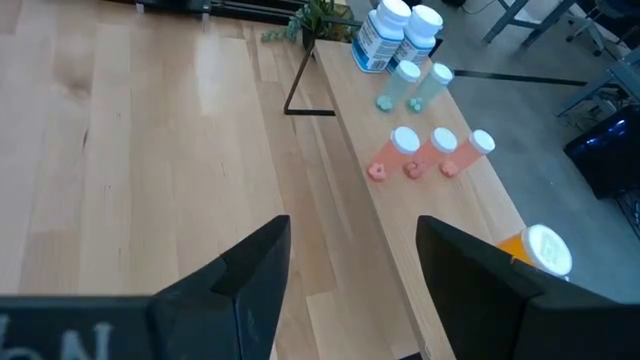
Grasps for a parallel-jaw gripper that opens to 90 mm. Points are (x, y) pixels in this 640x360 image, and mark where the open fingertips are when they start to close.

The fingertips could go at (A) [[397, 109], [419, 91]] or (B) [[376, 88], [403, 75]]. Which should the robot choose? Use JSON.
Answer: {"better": "B", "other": "slips"}

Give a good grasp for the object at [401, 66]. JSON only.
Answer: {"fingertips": [[379, 76], [413, 99]]}

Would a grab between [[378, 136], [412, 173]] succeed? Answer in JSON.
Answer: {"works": true}

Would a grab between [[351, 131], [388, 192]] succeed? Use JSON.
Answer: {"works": false, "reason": "slips"}

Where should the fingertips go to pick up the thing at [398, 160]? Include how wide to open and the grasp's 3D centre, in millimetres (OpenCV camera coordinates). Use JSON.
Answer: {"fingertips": [[371, 140], [410, 173]], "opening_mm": 49, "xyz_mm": [71, -19, 317]}

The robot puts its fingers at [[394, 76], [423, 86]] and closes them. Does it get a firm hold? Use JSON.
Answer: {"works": false, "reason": "finger_hits_object"}

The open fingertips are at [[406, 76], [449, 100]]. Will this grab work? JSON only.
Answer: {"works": true}

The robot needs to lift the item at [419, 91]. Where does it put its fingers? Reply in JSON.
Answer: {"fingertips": [[411, 77], [444, 101]]}

